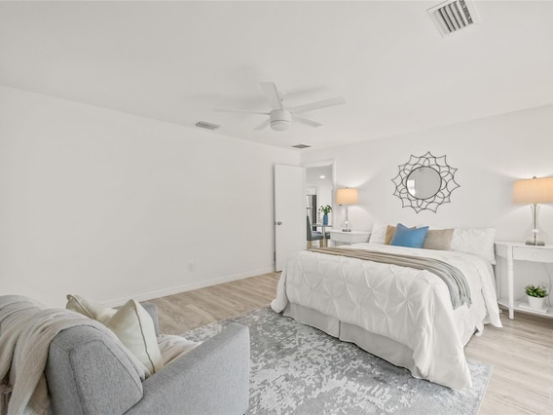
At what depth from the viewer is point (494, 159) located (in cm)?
350

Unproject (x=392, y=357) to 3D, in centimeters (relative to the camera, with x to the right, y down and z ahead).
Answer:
(94, 121, 220)

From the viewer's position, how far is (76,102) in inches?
131

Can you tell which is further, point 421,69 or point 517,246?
point 517,246

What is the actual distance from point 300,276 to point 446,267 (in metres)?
1.41

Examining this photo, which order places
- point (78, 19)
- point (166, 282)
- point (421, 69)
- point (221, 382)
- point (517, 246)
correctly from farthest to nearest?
point (166, 282), point (517, 246), point (421, 69), point (78, 19), point (221, 382)

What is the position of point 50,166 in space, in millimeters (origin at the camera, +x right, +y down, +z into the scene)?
(-2468, -453, 3169)

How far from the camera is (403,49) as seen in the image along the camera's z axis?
2.10m

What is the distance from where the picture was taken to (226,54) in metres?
2.23

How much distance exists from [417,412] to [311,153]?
190 inches

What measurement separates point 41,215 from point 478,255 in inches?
196

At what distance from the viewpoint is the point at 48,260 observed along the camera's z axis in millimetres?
3151

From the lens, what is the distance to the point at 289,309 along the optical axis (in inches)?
127

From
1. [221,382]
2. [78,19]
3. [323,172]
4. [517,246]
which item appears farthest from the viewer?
[323,172]

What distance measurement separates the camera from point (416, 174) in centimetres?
427

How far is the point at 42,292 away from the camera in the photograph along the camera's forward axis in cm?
311

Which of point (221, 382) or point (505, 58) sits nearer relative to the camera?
point (221, 382)

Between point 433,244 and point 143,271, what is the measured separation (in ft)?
12.7

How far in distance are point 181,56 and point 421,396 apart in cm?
307

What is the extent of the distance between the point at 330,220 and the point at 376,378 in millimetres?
7291

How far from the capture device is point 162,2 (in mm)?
1718

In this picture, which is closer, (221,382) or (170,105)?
(221,382)

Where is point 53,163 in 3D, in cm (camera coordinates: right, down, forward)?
(-245, -49, 319)
